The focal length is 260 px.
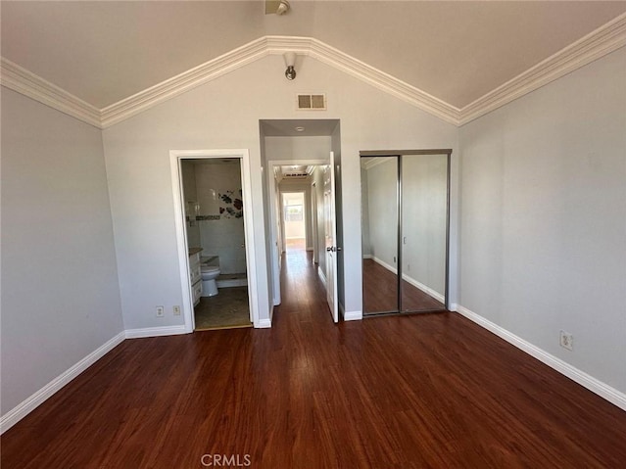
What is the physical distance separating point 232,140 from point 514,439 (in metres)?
3.32

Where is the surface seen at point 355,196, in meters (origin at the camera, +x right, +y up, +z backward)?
(0.50, 0.45, -3.11)

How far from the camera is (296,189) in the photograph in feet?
30.2

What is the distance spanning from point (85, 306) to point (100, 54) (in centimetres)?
216

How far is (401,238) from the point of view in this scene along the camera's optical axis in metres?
3.39

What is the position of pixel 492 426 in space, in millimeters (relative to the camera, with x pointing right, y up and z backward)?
(1114, -1192, -1643)

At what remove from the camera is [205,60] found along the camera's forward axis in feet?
8.72

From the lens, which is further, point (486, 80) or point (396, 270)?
point (396, 270)

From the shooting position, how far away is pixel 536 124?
2.24 m

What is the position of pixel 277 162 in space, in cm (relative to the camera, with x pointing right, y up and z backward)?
(-48, 99, -362)

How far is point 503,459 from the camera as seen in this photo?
4.68ft

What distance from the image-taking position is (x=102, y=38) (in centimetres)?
200

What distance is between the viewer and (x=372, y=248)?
12.3ft

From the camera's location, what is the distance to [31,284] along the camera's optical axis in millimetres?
1944

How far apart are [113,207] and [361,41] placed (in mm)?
3052

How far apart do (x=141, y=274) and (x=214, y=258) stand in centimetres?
196

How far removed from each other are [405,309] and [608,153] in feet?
7.92

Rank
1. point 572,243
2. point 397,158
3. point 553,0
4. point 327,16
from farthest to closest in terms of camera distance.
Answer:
point 397,158 → point 327,16 → point 572,243 → point 553,0

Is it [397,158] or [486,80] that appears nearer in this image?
[486,80]

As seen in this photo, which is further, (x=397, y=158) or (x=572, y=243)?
(x=397, y=158)

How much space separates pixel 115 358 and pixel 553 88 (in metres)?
4.53

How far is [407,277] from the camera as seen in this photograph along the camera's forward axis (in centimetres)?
361

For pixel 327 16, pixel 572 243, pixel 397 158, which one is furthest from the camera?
pixel 397 158
